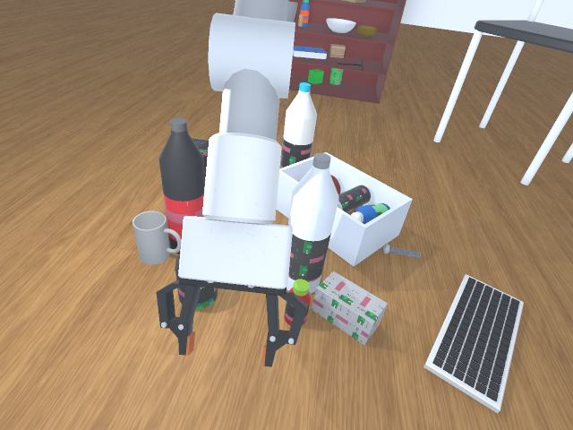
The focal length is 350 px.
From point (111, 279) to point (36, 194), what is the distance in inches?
16.12

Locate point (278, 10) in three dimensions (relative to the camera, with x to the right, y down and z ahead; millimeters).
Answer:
(-6, -173, 299)

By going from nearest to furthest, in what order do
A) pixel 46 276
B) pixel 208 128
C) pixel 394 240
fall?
pixel 46 276 < pixel 394 240 < pixel 208 128

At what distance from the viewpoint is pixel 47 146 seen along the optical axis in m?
1.158

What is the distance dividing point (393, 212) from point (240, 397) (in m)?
0.528

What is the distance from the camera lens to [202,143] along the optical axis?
819 millimetres

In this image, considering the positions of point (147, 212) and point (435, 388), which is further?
point (147, 212)

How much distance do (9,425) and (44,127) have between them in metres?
1.072

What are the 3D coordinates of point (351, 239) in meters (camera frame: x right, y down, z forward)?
(0.152, 0.058, 0.826)

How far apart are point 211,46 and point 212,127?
3.872 feet

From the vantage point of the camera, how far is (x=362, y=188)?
94.9cm

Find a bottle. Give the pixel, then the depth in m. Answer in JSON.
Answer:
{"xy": [181, 178], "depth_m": 0.700}

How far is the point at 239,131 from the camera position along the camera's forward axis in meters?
0.276

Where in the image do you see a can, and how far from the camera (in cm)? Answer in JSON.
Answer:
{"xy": [354, 198], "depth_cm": 91.2}

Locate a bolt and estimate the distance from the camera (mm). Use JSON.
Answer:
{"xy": [400, 251], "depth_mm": 890}

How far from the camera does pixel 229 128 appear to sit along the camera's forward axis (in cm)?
27.9

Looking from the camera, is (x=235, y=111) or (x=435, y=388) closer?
(x=235, y=111)

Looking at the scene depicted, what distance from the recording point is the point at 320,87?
1.955 meters

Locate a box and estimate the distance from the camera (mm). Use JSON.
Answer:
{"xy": [348, 306], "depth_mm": 666}

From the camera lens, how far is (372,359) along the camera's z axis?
2.162ft

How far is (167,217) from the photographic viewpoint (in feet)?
2.546
